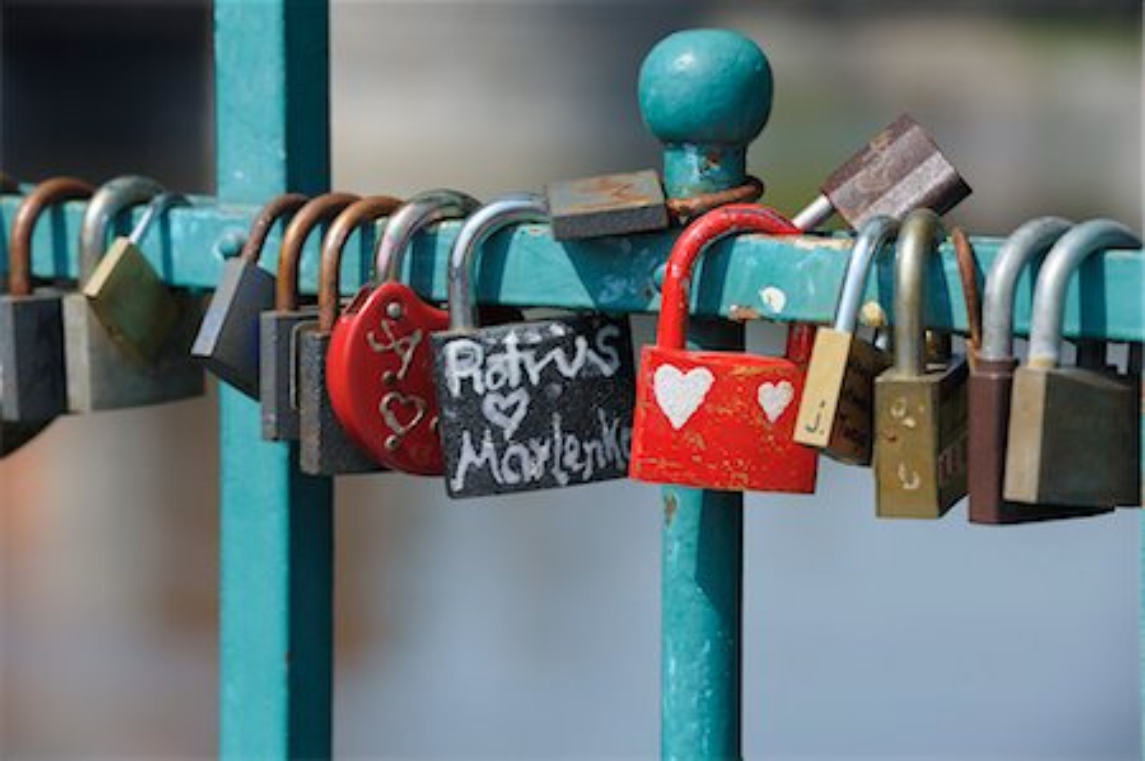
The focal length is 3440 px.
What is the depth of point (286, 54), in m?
1.008
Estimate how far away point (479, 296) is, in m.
0.943
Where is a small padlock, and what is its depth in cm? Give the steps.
Pixel: (919, 395)
Opposite edges: (917, 209), (922, 517)
Span in the image = √((922 − 917)² + (517 − 209)²) = 308 px
True span ≈ 7.7 cm
Distance = focal length × true span ÷ span in the image = 3440 × 7.7 ÷ 308 = 86.0 cm
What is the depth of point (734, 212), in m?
0.904
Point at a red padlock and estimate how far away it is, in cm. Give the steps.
Pixel: (718, 388)
Opposite edges: (711, 212), (726, 489)
Span in the image = √((726 − 711)² + (489 − 212)²) = 277 px
True span ≈ 7.2 cm
Distance = focal length × true span ÷ span in the image = 3440 × 7.2 ÷ 277 = 89.4 cm
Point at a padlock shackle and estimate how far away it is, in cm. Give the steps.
Pixel: (914, 288)
Opposite edges: (907, 375), (919, 209)
Span in the image = √((919 − 907)² + (375 − 209)²) = 166 px
True span ≈ 4.2 cm
Distance = focal length × true span ÷ span in the image = 3440 × 4.2 ÷ 166 = 87.0 cm
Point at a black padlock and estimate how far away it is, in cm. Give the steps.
Pixel: (527, 385)
Opposite edges: (477, 212), (558, 484)
Span in the image = √((558 − 477)² + (484 − 212)²) = 284 px
True span ≈ 7.7 cm
Distance = focal length × true span ÷ span in the image = 3440 × 7.7 ÷ 284 = 93.3 cm
